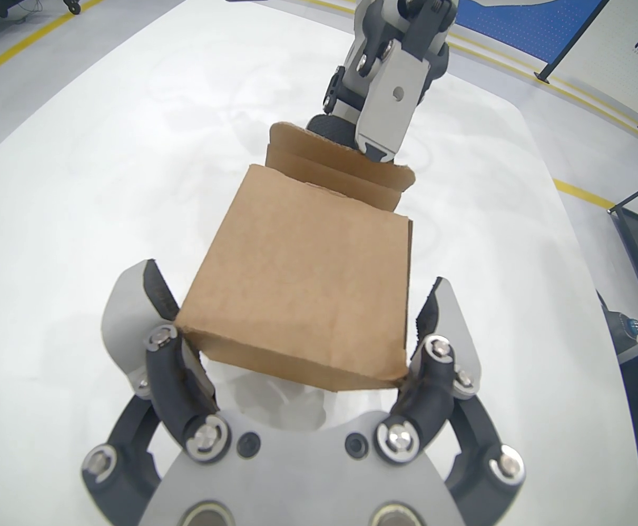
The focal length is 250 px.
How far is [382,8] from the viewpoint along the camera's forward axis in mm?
114

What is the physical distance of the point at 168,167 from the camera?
0.664ft

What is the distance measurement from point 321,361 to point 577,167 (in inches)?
95.74

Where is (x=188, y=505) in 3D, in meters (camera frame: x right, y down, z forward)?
(-0.026, 0.048, 0.045)

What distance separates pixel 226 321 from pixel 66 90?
316 millimetres

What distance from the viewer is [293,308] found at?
88 millimetres

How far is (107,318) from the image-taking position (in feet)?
0.255

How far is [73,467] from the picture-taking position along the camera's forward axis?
103mm

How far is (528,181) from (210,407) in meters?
0.439

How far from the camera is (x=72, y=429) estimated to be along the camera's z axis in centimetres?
11.0

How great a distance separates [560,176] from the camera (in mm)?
1541

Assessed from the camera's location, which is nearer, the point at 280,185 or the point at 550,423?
the point at 280,185

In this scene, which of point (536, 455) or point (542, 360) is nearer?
point (536, 455)

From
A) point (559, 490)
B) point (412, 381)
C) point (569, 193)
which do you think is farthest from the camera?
point (569, 193)

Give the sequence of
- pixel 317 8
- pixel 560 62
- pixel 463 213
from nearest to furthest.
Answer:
pixel 463 213 → pixel 317 8 → pixel 560 62

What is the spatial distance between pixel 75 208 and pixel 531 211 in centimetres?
45.7

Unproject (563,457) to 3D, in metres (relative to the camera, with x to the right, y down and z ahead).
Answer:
(0.181, 0.143, 0.171)

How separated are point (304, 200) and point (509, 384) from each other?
0.680ft

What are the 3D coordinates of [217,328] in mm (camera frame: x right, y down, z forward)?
(-33, 21, 79)

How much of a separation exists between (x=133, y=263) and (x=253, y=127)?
0.174 m

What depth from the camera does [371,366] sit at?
8.7cm

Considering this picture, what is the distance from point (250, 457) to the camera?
0.054 metres

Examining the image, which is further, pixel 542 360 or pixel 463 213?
pixel 463 213
